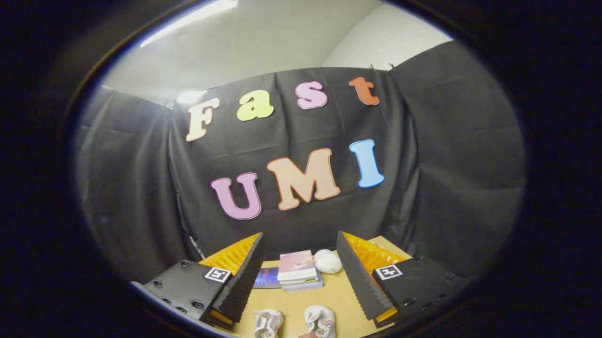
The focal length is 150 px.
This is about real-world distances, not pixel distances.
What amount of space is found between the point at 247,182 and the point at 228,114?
535 mm

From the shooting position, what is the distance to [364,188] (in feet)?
3.012

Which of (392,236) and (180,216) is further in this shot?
(392,236)

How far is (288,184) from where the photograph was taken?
0.879 m

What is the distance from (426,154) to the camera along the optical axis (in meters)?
0.810

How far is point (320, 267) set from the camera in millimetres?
564

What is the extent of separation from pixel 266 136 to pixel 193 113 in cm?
65.4

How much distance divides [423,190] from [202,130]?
64.11 inches

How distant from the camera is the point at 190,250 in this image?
72.4 centimetres

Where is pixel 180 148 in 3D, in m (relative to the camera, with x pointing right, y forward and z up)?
(-0.881, 0.822, 0.219)

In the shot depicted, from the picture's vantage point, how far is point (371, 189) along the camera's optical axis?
3.019 ft

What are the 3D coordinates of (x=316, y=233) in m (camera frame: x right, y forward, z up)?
(0.075, 0.894, -0.418)

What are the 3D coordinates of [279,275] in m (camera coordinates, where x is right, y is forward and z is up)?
(-0.106, 0.512, -0.489)

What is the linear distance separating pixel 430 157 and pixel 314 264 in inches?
40.32

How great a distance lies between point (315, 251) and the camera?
0.884 metres

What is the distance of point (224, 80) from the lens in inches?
55.46

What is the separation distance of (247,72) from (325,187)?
191.9 centimetres

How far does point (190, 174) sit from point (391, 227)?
1.458m

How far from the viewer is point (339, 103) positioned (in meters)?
0.899
